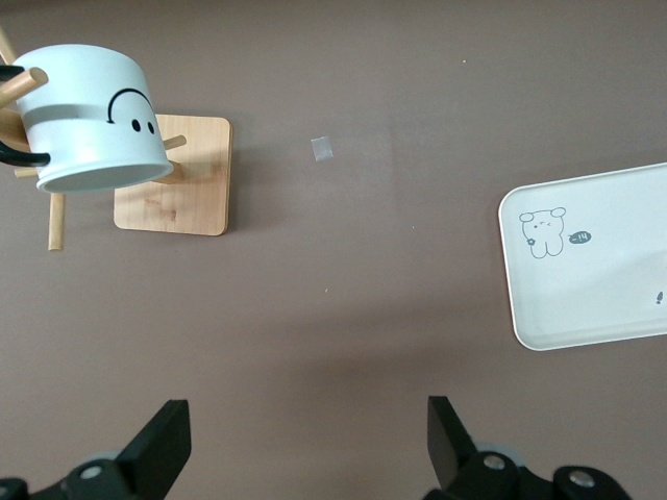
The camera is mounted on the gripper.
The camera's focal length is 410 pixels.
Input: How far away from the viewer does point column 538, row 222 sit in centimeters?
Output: Approx. 52.9 cm.
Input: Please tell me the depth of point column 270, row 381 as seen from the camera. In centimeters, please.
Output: Approx. 57.2 cm.
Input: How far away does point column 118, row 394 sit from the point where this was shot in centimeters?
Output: Approx. 59.1 cm.
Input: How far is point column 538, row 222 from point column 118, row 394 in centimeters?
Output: Approx. 64.1 cm.
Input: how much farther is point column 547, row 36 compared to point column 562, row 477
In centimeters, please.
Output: Approx. 41.9 cm.
